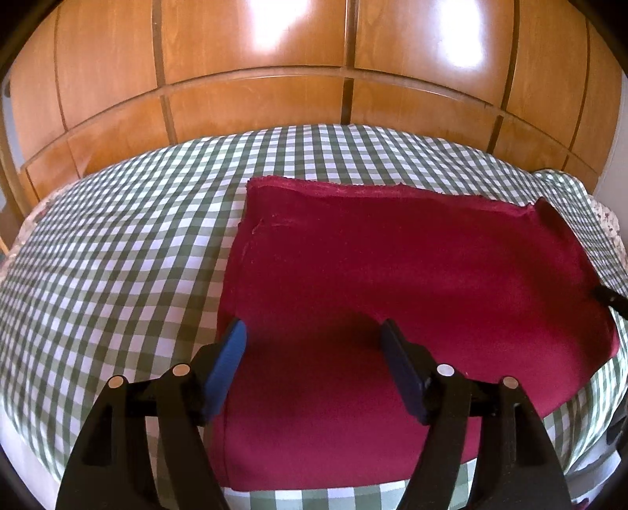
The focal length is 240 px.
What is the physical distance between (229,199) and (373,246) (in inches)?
7.57

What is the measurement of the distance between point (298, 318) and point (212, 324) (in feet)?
0.251

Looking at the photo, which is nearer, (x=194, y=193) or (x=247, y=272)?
(x=247, y=272)

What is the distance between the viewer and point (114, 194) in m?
0.317

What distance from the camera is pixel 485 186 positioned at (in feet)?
1.057

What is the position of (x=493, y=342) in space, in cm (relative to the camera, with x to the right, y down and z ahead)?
(12.2, 5.2, 12.2)

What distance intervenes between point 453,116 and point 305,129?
14.21 inches

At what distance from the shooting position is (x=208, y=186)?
12.01 inches

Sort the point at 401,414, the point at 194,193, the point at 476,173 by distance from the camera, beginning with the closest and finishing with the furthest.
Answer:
the point at 401,414 < the point at 194,193 < the point at 476,173

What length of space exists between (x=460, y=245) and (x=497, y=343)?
0.297ft

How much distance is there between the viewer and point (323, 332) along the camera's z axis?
0.435 feet

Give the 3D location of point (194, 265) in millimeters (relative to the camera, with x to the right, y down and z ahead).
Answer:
(-110, 1, 209)

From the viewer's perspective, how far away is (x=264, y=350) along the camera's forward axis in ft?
0.411

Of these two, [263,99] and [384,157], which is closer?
[384,157]

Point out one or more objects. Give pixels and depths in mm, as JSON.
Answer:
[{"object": "green-and-white checked sheet", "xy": [118, 235], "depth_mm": 243}, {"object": "dark red cloth", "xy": [393, 275], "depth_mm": 158}]

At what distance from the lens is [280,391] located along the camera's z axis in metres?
0.112

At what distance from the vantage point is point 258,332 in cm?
13.2

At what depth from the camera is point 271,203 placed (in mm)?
210
